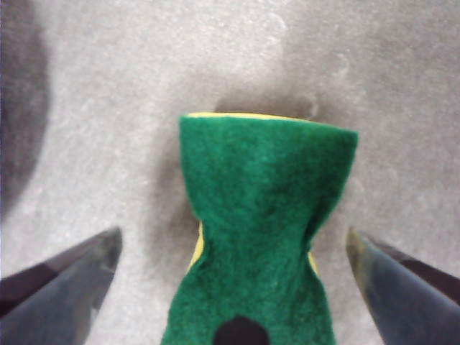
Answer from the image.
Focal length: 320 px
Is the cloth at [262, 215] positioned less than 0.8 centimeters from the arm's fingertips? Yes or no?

no

